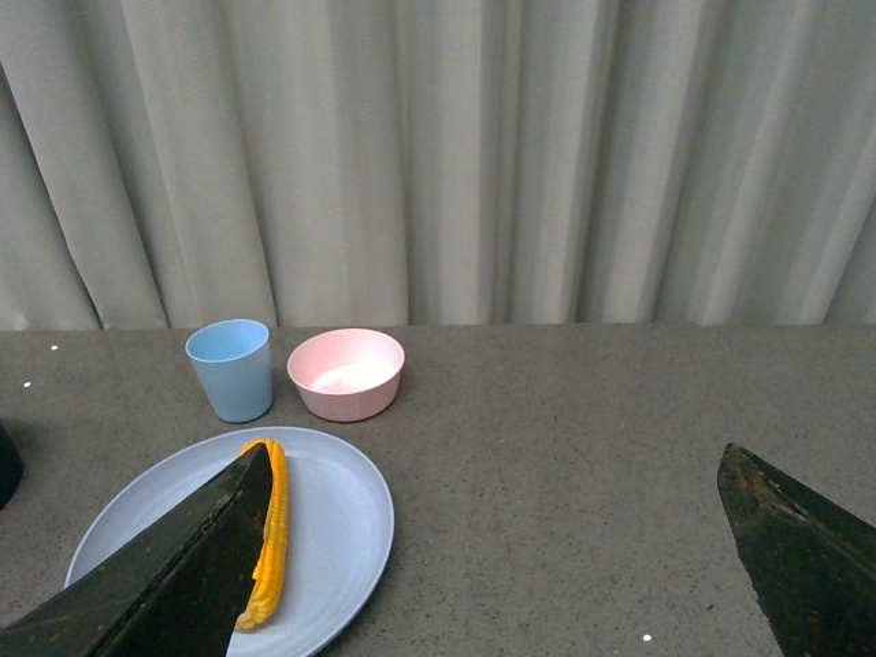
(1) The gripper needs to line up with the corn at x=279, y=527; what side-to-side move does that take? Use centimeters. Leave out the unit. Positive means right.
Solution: -12
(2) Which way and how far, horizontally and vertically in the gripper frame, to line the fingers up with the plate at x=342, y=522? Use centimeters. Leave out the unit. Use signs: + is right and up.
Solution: (-8, -27)
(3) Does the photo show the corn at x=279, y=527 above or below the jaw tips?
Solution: Below
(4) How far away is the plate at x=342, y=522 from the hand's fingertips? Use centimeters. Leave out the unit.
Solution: 35
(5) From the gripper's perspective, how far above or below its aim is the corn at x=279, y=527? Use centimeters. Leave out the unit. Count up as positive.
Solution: -25
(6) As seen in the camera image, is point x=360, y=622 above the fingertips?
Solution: No
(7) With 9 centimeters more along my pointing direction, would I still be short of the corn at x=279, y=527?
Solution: Yes
